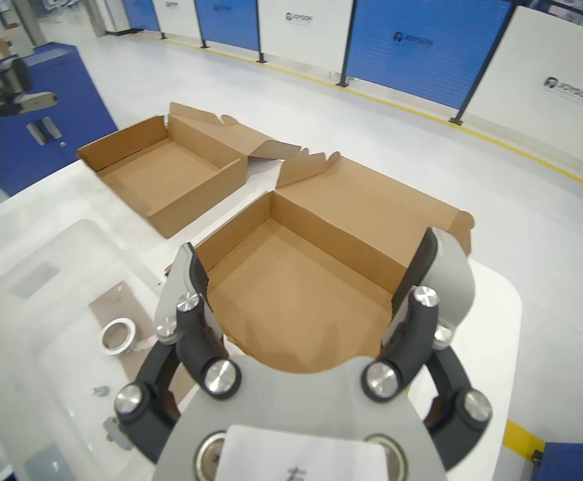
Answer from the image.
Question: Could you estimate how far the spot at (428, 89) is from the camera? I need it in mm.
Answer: 2373 millimeters.

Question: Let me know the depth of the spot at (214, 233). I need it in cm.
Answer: 33 centimeters.

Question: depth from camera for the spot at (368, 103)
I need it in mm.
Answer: 2561 millimeters.

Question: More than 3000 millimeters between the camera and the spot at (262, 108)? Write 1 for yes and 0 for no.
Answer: 0

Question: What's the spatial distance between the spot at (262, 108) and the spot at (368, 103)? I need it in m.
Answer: 1.24 meters.

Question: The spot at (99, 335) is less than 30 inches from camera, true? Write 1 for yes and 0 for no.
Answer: 1

